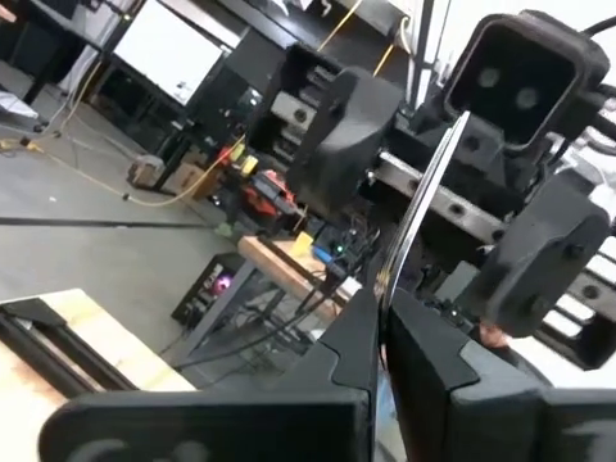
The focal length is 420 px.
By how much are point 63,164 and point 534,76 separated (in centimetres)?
400.0

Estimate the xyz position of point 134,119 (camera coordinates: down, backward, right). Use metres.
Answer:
(-1.336, -5.181, -2.079)

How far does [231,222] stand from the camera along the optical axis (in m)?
4.360

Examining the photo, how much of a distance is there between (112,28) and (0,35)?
1.033m

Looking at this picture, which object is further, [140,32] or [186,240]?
[140,32]

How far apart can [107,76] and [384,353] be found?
5968mm

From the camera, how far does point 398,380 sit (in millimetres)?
86

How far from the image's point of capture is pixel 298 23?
15.544 ft

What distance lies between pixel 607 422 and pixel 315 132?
14.9cm

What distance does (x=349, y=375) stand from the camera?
0.202 feet

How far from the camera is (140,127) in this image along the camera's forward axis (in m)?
5.170

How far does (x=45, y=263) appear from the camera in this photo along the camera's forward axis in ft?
7.362

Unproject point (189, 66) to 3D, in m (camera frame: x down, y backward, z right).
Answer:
(-1.848, -4.778, -1.317)

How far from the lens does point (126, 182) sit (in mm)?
4165

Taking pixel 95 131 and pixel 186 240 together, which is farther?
pixel 95 131

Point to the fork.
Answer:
(419, 193)

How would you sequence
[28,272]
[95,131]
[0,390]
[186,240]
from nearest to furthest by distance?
[0,390] < [28,272] < [186,240] < [95,131]

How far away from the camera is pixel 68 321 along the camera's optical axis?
639mm
